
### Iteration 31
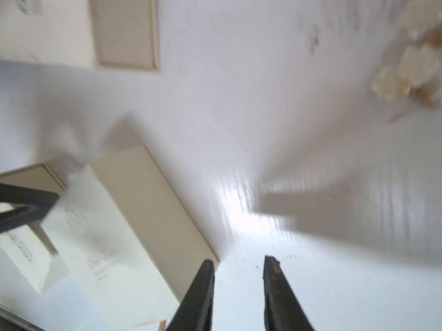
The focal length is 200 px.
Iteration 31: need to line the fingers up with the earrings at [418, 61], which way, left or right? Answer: right

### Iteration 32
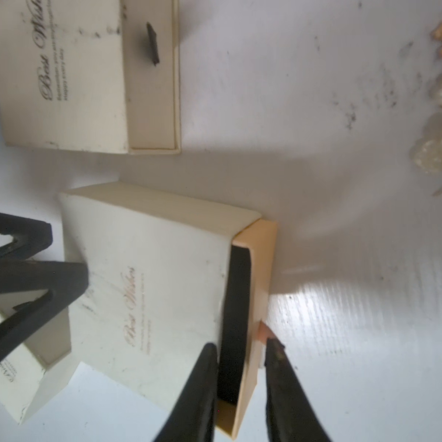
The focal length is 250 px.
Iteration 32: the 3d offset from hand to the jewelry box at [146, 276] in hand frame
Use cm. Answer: left 3.9 cm, up 1.9 cm, forward 2.3 cm

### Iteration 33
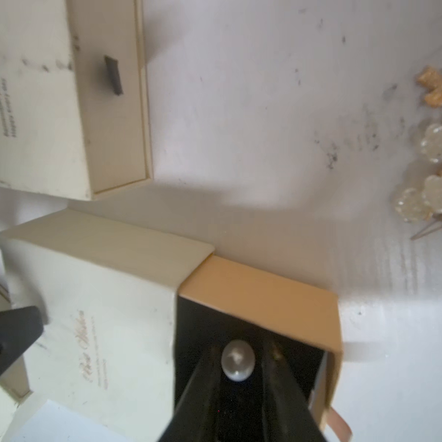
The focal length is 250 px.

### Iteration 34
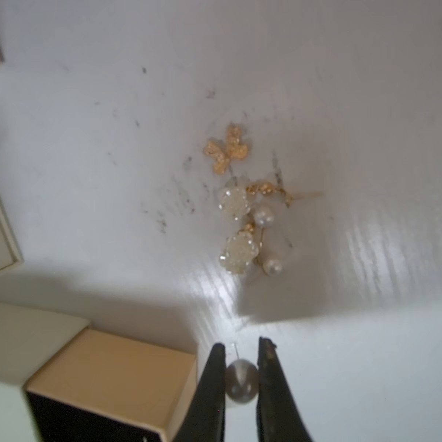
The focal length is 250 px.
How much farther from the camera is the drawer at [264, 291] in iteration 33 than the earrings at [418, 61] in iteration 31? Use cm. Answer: 2.8 cm
